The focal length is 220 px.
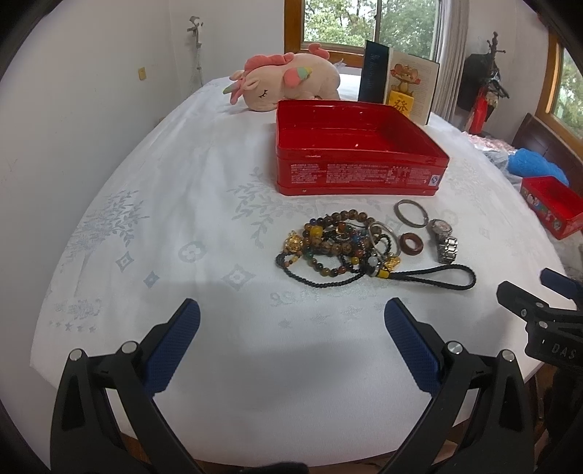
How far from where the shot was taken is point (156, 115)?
4.038 feet

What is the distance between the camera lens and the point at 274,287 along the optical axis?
0.206m

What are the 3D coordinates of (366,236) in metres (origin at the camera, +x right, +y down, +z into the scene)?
(0.078, -0.004, 0.229)

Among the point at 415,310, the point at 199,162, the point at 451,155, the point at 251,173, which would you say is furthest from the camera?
the point at 451,155

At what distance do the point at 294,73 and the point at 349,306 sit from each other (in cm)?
52.3

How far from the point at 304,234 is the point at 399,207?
143 millimetres

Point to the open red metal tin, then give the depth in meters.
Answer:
[361,160], 0.251 meters

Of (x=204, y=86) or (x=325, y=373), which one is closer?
(x=325, y=373)

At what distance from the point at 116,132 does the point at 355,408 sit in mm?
1481

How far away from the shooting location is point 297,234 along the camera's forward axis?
0.238 metres

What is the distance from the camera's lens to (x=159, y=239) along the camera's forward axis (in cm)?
24.9

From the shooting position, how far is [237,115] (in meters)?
0.509

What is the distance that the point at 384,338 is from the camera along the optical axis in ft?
0.557

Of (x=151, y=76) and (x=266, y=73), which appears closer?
(x=266, y=73)

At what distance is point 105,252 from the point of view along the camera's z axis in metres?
0.236

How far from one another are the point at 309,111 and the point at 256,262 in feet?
1.124

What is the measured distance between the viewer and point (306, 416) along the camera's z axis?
0.431ft

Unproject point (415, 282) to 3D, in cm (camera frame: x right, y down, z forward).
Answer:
(12.7, 4.4, 20.3)
